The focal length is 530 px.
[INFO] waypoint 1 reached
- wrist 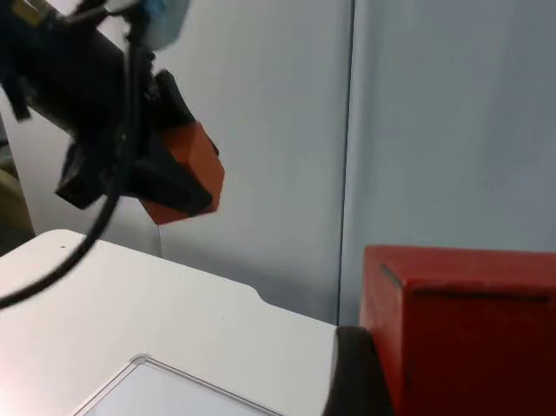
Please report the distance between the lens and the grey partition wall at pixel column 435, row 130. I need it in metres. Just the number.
0.685
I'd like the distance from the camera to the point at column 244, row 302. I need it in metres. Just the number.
0.895
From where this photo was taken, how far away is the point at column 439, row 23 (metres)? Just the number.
0.624
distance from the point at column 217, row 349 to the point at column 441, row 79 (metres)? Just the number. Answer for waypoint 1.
0.488
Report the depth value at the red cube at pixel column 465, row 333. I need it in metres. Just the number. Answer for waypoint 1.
0.091
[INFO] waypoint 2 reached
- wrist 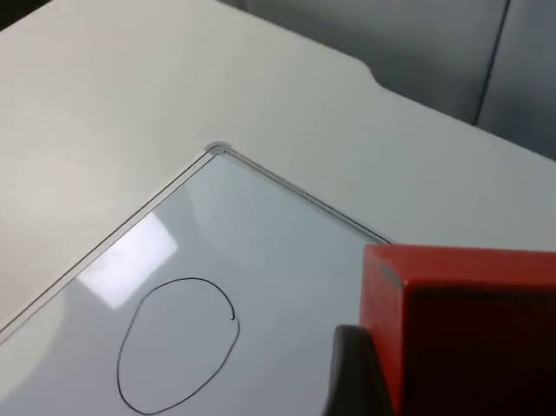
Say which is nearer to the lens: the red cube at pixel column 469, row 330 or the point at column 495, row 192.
red cube at pixel column 469, row 330
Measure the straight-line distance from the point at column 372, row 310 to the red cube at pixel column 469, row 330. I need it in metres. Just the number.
0.036
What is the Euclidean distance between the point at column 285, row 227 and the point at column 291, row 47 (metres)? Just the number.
0.315
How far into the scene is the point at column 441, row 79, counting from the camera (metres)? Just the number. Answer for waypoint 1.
0.652
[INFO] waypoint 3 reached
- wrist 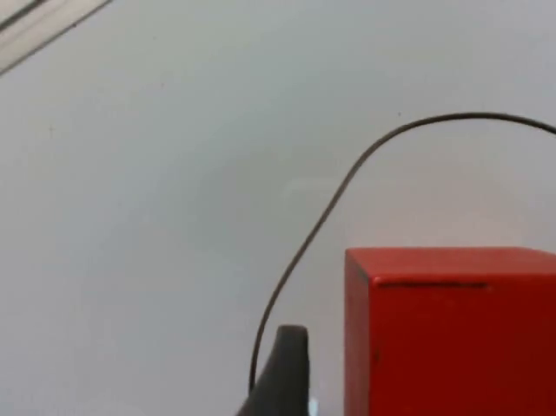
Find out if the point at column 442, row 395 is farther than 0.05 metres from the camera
Yes.
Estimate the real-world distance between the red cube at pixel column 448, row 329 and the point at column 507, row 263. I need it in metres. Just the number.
0.025
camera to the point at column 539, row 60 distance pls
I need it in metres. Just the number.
0.147
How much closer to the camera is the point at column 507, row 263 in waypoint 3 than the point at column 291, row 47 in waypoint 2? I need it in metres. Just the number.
0.622
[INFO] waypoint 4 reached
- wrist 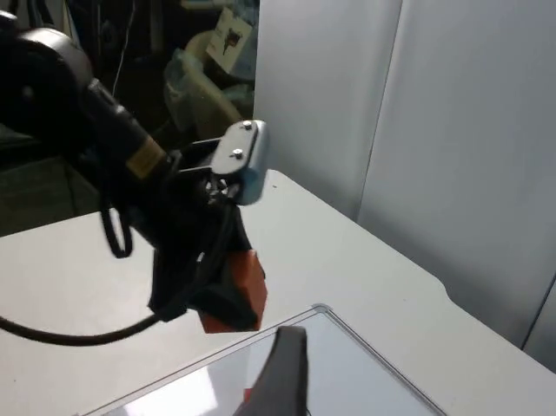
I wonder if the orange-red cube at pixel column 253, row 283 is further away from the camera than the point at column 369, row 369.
No.
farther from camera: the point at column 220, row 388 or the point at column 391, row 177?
point at column 391, row 177
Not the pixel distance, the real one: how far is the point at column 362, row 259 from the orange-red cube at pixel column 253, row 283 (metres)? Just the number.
0.532
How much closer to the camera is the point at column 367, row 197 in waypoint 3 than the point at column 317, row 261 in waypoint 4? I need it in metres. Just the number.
0.770
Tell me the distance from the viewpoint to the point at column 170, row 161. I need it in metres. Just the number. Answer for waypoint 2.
0.612
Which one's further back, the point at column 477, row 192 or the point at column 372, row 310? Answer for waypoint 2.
point at column 477, row 192
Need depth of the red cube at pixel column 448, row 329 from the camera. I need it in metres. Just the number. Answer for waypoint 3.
0.097
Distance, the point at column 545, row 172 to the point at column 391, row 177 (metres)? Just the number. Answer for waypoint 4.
0.297
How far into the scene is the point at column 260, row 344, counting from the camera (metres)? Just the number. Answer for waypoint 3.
0.152
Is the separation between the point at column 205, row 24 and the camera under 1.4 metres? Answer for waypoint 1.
Yes.
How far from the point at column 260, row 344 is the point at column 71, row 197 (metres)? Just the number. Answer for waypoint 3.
0.068
